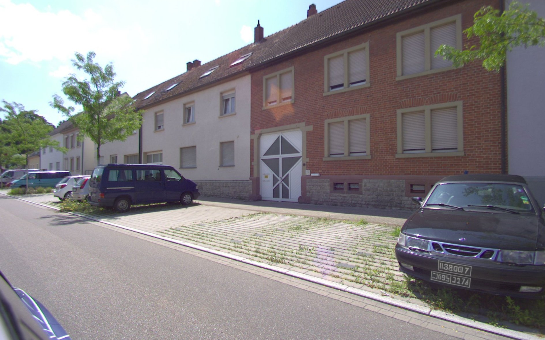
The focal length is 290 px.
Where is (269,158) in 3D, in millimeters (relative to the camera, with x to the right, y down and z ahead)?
(-166, -578, 15543)

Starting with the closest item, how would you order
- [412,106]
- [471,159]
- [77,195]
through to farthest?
[471,159]
[412,106]
[77,195]

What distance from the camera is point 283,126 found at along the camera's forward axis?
14676 millimetres

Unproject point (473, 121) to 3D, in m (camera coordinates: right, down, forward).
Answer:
(6.57, -1.55, 9.51)

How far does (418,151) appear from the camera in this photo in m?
10.7

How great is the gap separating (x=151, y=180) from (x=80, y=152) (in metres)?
28.1

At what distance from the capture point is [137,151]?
82.1 ft

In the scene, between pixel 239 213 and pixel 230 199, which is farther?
pixel 230 199

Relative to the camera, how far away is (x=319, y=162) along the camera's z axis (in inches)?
522

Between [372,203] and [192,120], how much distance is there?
548 inches

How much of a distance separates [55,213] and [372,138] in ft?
43.5

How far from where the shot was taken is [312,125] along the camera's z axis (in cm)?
1353

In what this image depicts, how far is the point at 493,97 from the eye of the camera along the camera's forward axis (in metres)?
9.18

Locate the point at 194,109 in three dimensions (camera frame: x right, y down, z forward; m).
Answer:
(-5.70, -4.29, 20.77)

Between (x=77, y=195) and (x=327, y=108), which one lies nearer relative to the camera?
(x=327, y=108)

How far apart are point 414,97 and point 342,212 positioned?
4919 mm

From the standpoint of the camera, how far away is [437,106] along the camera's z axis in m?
10.2

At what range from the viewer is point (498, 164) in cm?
907

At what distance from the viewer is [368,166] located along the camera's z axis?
11.8m

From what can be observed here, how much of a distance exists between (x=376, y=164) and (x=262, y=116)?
266 inches

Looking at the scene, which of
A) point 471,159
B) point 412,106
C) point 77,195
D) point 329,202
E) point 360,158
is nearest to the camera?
point 471,159

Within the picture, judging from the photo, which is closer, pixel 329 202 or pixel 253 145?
pixel 329 202

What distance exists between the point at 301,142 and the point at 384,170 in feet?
14.1
